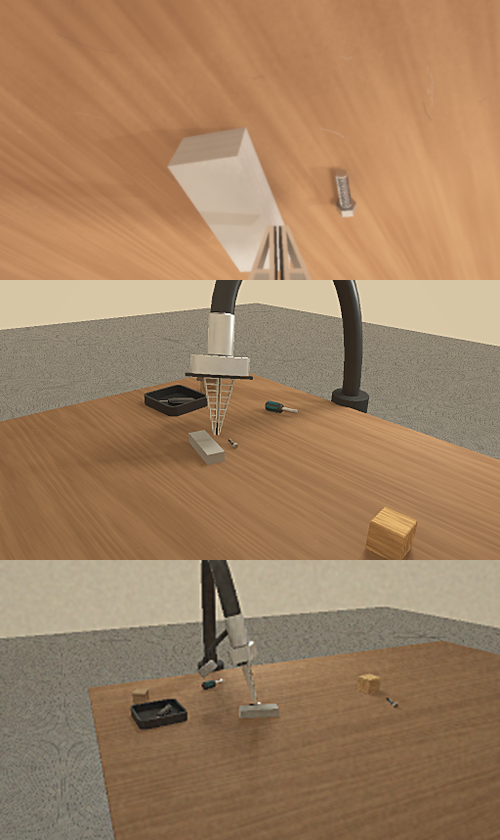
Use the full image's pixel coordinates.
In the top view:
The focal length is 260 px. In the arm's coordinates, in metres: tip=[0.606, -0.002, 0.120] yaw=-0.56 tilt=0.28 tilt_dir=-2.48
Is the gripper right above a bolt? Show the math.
Bolt: pixel (345, 201)
Going straight down, the gripper lands at: (281, 188)
Offset right in the image ≈ 0.033 m
Offset up in the image ≈ 0.002 m
Image right, in the arm's axes = (cos(yaw), sin(yaw)) = (cos(-0.56), sin(-0.56)) = (0.847, -0.531)
Image up, in the arm's axes = (-sin(yaw), cos(yaw)) = (0.531, 0.847)
Move = offset right * image right + offset up * image up = 0.033 * (0.847, -0.531) + 0.002 * (0.531, 0.847) = (0.029, -0.016) m
Goal = tip + move = (0.606, -0.002) + (0.029, -0.016) = (0.635, -0.018) m
Length of the move = sqrt(0.029^2 + (-0.016)^2) = 0.033 m
Lined up (within 0.02 m)? 0.033 >= 0.02, so no
